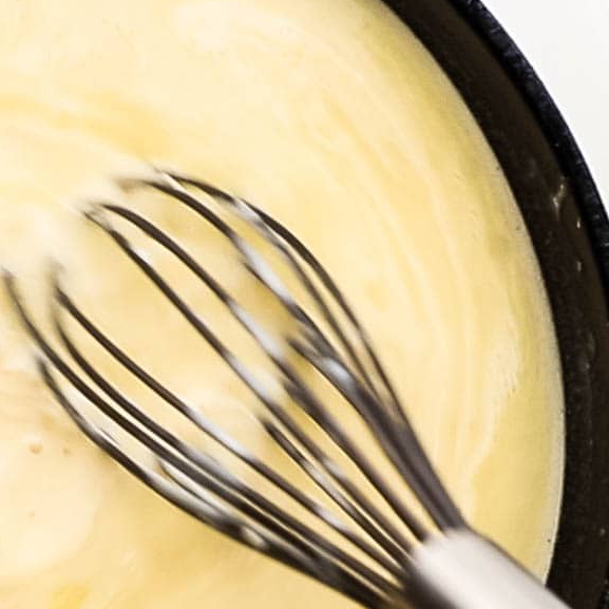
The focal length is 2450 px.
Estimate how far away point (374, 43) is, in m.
0.566
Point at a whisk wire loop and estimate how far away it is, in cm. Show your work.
Location: (285, 412)
Edges: (83, 214), (406, 556)
Size in the image = sqrt((406 - 83)**2 + (556 - 214)**2) = 470 px
Physical size ~ 10.5 cm
Depth = focal length * physical size / size in the image = 2450 * 10.5 / 470 = 54.7 cm
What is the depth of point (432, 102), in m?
0.566
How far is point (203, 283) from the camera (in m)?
0.557
